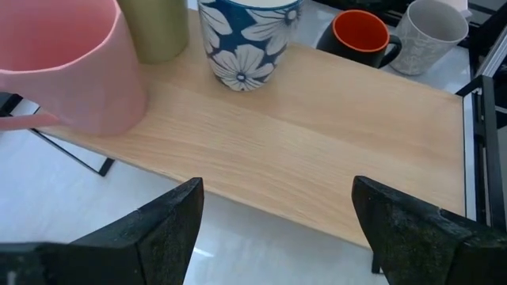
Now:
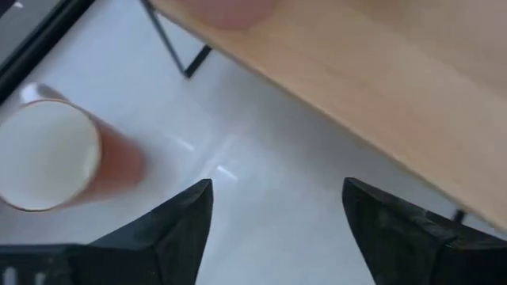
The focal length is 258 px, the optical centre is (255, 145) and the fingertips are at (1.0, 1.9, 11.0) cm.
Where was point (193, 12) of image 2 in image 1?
[74, 129]
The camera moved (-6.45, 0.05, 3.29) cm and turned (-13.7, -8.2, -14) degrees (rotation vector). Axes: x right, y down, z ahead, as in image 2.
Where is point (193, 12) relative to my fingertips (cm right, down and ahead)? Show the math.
In image 1: (74, 129)
Lens distortion: small
Without the rotation = (74, 129) rotated by (13.7, 8.2, 14) degrees = (131, 31)
Parallax in x = 131 - 193 = -62 px
Pixels from centre = 131 - 255 = -124 px
Depth = (focal length · move right - pixels from centre · move ahead) / parallax = (258 · (-6.45) - (-124) · 3.29) / (-62) = (-1664.1 - (-407.96)) / (-62) = -1256.14 / (-62) = 20.3 cm
Right of the camera = (x - centre x) · depth / focal length = (193 - 255) · 20.3 / 258 = -4.9 cm
Down from the camera = (y - centre y) · depth / focal length = (12 - 145) · 20.3 / 258 = -10.5 cm
From the fingertips = (right, down, depth) - fingertips = (-4.9, -10.5, 20.3) - (1.0, 1.9, 11.0) = (-5.9, -12.4, 9.3) cm
Between the fingers? no
